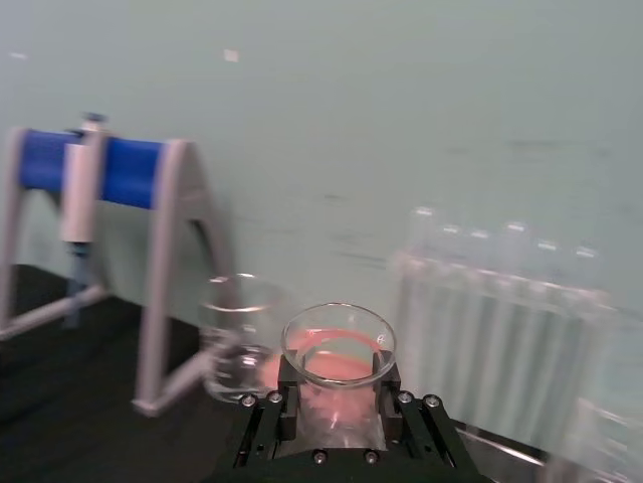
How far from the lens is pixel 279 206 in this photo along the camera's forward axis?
454 mm

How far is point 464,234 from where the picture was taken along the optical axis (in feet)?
1.17

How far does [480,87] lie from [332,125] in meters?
0.14

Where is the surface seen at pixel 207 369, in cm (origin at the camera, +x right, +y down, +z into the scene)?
(-12.1, 13.9, 42.9)

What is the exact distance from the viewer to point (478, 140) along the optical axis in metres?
0.33

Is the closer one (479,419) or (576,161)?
(576,161)

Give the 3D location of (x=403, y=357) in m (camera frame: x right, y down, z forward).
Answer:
(0.090, 0.123, 0.421)

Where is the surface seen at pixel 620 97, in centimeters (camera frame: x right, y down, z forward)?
(21.7, -10.4, 28.2)

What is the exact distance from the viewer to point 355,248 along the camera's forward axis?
42.1cm

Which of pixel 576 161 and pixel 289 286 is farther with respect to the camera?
pixel 289 286

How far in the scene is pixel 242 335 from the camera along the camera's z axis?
1.318 ft

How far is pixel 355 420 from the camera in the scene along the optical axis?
144 millimetres

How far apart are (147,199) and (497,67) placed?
34.3 cm

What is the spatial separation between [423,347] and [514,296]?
0.11 meters

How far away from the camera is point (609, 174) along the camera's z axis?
0.975 ft

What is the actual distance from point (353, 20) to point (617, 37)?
8.07 inches

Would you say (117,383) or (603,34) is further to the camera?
(117,383)

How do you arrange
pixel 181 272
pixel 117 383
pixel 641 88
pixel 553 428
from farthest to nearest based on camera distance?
pixel 181 272 → pixel 117 383 → pixel 553 428 → pixel 641 88

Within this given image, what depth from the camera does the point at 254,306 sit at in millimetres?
463

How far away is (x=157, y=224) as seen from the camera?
0.39m

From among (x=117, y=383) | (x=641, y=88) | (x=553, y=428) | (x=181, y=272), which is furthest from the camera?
(x=181, y=272)

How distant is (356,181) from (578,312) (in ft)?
0.73

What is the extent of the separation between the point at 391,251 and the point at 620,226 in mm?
189
